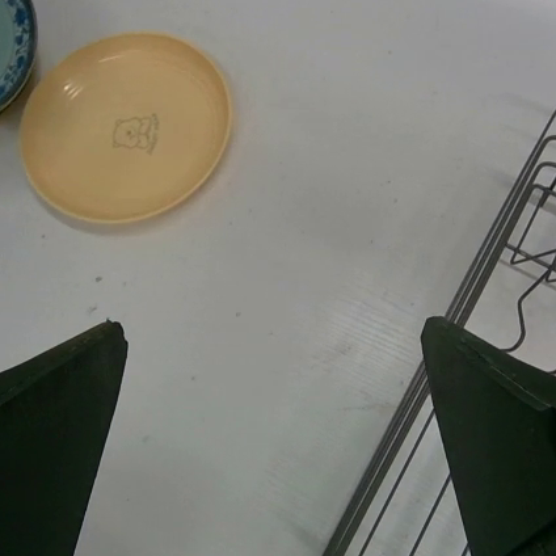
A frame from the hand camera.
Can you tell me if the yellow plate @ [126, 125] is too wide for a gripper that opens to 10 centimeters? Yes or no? Yes
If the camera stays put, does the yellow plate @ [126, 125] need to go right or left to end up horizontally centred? right
